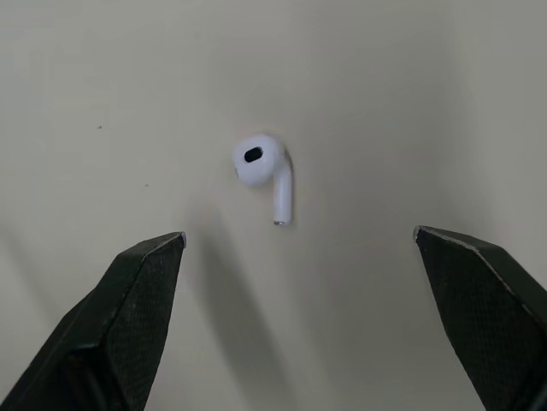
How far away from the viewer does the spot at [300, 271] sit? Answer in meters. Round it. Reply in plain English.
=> Looking through the camera, the spot at [300, 271] is about 0.12 m away.
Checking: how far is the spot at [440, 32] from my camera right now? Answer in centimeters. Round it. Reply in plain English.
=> The spot at [440, 32] appears at a camera distance of 10 cm.
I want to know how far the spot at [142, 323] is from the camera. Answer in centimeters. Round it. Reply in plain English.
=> From where the picture was taken, the spot at [142, 323] is about 7 cm away.
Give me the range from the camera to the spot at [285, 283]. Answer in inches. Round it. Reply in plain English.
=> The spot at [285, 283] is at a depth of 5 in.
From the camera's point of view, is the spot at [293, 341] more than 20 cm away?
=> No.
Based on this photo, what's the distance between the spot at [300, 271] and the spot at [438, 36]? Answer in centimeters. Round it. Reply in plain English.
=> The 3D distance between the spot at [300, 271] and the spot at [438, 36] comes to 9 cm.
